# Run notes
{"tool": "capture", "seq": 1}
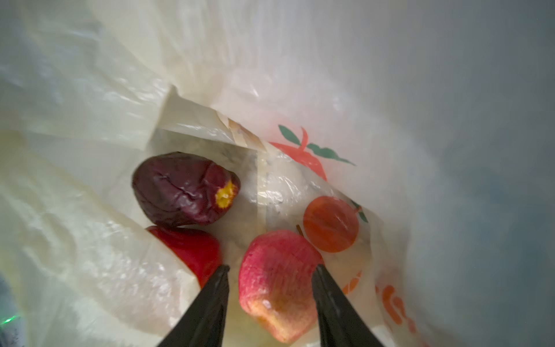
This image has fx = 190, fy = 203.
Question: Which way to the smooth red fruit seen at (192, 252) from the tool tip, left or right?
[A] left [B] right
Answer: A

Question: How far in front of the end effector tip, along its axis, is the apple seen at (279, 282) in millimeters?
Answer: 10 millimeters.

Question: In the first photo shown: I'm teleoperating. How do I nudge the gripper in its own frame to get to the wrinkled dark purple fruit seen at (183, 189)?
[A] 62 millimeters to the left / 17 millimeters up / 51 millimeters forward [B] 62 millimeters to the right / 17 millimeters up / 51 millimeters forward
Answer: A

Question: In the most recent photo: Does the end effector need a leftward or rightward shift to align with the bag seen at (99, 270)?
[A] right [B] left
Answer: B

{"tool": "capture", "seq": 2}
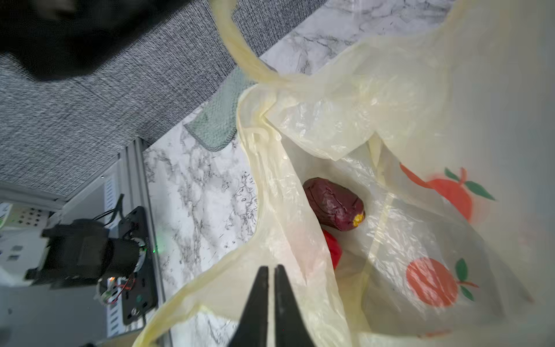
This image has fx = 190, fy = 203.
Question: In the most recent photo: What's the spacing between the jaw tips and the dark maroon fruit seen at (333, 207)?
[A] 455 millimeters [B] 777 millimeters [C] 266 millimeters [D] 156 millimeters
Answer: D

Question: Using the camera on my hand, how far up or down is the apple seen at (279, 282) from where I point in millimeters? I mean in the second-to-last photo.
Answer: 15 millimeters down.

